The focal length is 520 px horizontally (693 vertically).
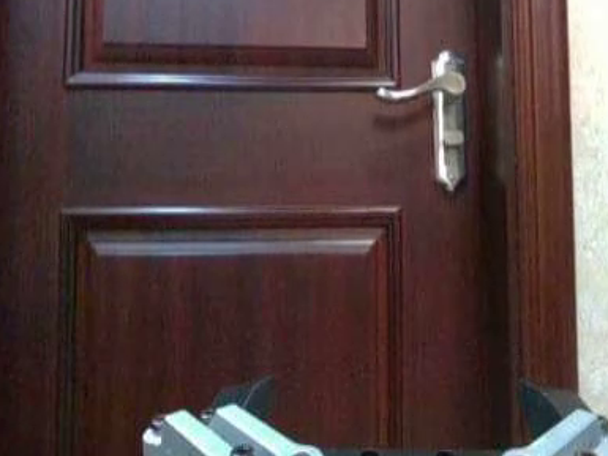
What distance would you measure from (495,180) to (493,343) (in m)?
0.155

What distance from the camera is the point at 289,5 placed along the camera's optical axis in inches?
27.49

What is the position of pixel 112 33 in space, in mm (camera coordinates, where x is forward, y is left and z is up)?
(704, 246, 192)

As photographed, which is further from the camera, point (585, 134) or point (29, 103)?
point (29, 103)

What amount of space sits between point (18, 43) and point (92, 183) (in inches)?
6.58

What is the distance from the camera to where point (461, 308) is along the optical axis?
66.1cm

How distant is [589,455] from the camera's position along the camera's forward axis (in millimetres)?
117

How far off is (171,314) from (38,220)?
189 millimetres

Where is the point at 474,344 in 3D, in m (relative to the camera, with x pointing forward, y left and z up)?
(0.656, -0.231, -0.117)

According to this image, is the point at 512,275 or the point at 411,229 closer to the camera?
the point at 512,275

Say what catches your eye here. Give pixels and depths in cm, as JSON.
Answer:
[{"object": "dark wooden door", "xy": [237, 153], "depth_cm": 68.8}]

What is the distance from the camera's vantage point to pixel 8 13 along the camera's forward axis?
0.707 m

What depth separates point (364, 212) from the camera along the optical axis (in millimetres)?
676

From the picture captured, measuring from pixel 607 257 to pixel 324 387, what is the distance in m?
0.371

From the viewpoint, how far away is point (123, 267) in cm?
68.5

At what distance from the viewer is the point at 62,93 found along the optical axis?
700 mm

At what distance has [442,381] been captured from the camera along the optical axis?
658 millimetres
